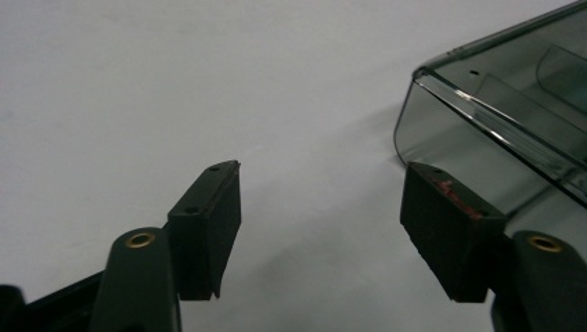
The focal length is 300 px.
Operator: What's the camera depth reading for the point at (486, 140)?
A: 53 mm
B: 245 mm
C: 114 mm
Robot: C
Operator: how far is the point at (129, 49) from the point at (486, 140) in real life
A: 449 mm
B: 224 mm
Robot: B
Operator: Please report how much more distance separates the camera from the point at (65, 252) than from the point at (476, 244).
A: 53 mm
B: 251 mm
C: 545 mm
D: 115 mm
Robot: A
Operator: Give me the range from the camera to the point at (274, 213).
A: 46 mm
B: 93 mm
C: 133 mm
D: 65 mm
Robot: C
